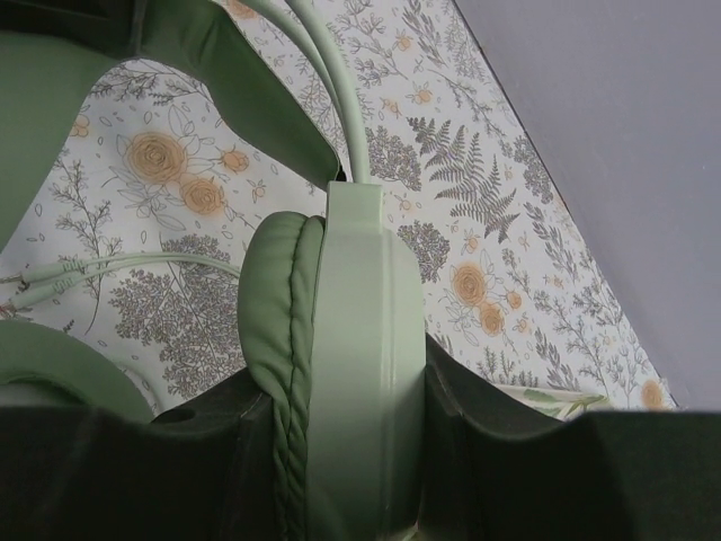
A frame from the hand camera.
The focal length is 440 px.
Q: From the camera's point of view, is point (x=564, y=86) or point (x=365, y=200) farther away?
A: point (x=564, y=86)
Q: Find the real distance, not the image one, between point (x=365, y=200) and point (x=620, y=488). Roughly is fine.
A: 98 millimeters
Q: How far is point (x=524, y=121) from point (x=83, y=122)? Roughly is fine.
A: 443 millimeters
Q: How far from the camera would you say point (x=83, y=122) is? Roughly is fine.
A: 300 millimeters
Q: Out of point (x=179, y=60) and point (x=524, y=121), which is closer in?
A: point (x=179, y=60)
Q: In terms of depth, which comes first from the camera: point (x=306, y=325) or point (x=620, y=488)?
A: point (x=620, y=488)
